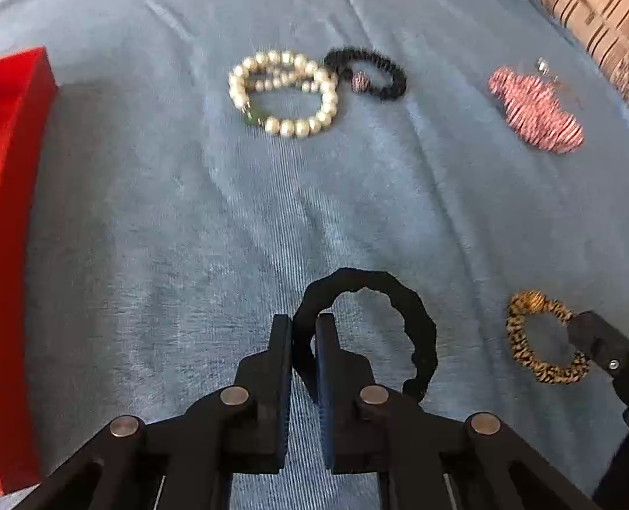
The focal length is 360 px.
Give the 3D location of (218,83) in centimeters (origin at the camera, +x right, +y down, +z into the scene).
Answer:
(-6.1, -10.9, 20.4)

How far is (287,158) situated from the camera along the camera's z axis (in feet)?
0.633

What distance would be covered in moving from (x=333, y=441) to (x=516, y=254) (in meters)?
0.184

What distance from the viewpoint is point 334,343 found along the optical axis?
4.13 inches

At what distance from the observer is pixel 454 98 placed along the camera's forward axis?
0.251 metres

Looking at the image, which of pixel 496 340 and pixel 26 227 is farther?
pixel 496 340

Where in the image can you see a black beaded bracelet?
[372,72]

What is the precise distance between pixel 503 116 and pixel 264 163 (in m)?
0.210

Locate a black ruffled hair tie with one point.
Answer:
(401,308)

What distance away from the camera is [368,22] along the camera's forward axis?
27.1 centimetres

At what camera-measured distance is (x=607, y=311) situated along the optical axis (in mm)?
202

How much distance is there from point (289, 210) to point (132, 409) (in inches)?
4.73

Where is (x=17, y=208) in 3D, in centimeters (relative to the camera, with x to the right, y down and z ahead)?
(-14.1, -2.0, 12.7)

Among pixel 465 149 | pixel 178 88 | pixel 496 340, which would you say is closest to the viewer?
pixel 496 340

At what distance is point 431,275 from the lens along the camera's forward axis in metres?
0.182

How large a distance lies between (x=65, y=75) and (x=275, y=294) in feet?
0.687

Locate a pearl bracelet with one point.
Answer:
(284, 95)

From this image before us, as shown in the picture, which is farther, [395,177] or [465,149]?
[465,149]

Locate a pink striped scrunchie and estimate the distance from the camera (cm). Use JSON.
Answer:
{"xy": [538, 113], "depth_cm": 23.4}

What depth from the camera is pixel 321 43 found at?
0.243m

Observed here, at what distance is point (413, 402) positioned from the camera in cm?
7.9
